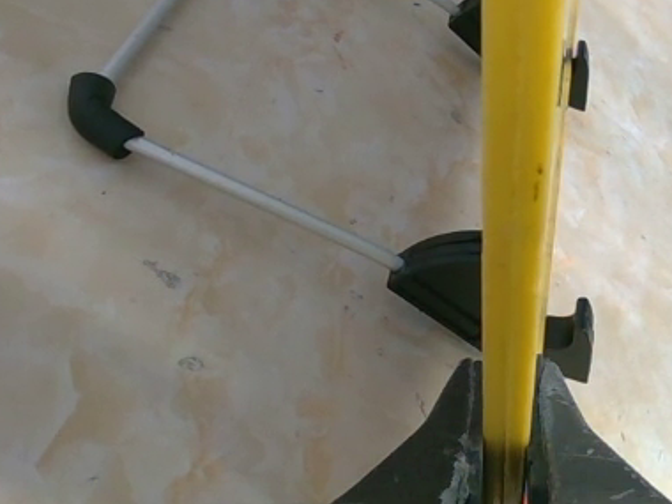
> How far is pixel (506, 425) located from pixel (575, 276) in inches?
Estimated: 8.7 inches.
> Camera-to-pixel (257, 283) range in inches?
Estimated at 8.9 inches.
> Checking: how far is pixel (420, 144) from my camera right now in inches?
Estimated at 11.7 inches.
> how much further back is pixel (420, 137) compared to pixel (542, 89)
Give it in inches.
9.3 inches.
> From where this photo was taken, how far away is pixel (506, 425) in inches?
3.8 inches, roughly.
